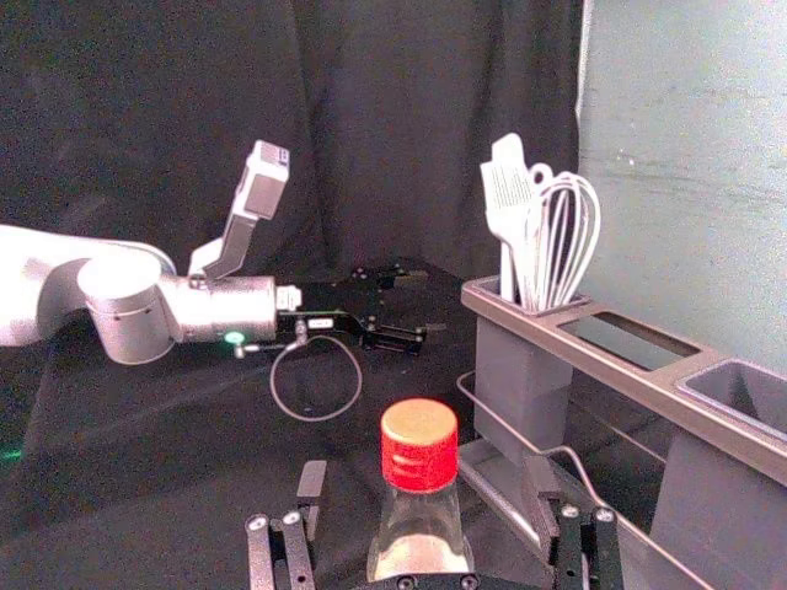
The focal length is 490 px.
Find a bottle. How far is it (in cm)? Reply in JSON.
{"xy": [419, 540], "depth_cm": 18.3}
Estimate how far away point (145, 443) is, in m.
0.452
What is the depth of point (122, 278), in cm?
38.2
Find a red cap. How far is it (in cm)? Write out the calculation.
Pixel: (419, 427)
Edges: (419, 398), (419, 492)
Apparent span = 492 - 398 = 94 px
Real span ~ 3.5 cm
Depth = focal length * real span / apparent span = 490 * 3.5 / 94 = 18.2 cm
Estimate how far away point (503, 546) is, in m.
0.329
